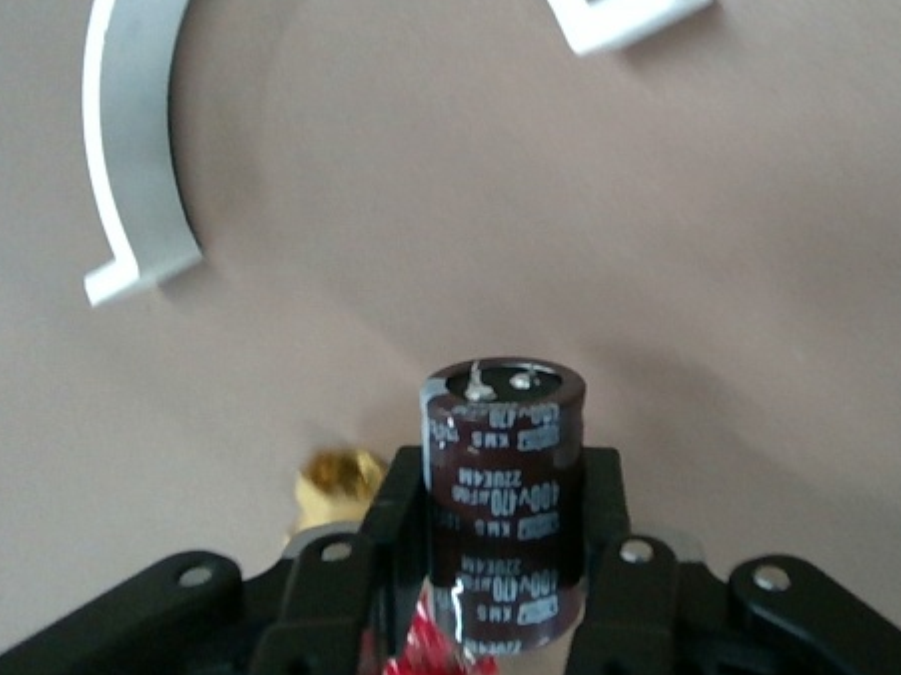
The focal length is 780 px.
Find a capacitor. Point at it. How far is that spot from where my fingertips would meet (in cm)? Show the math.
Where the fingertips would meet: at (505, 518), depth ≈ 16.4 cm
Capacitor: at (500, 416), depth ≈ 13.1 cm
Ahead = object depth − fingertip depth = 13.1 − 16.4 = -3.3 cm
Right of the fingertips ≈ 0.1 cm
Down from the fingertips ≈ -3.0 cm
Distance = √(ahead² + right² + down²) = √((-3.3)² + 0.1² + (-3.0)²) = 4.5 cm
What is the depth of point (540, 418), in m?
0.133
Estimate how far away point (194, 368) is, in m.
0.256
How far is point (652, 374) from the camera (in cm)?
19.5
